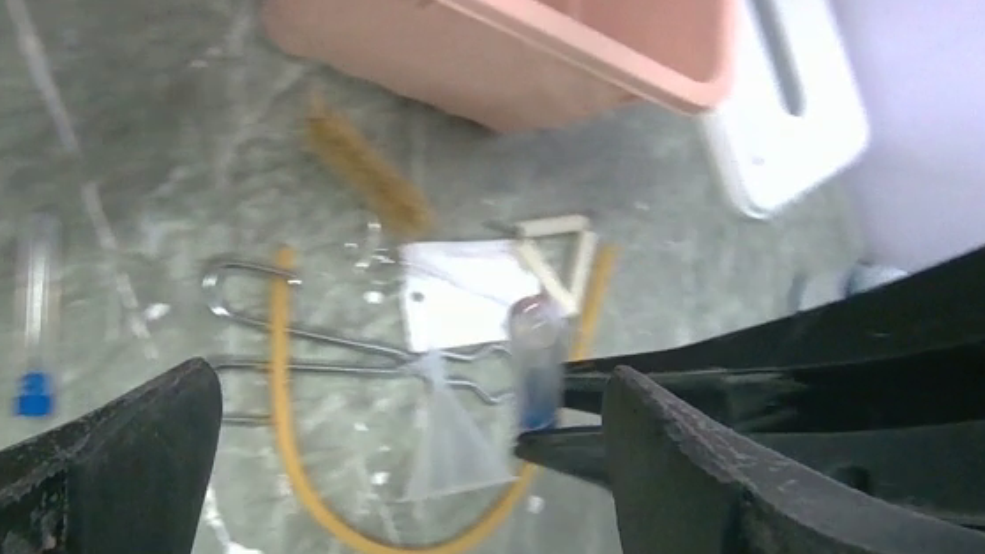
### If the arm carries something sideways from the held vial located at [533, 353] to the amber rubber tube located at [288, 452], which direction does it move across the picture, left or right?
Options: left | right
left

### In a camera frame with z pointing forward, is the z-offset from the held vial located at [533, 353] to the amber rubber tube located at [288, 452] negative or positive?
Options: negative | positive
positive

### If the triangle located at [562, 254] got shoved away from the amber rubber tube located at [288, 452], would it move to the right from the camera's view?
Options: yes | no
yes

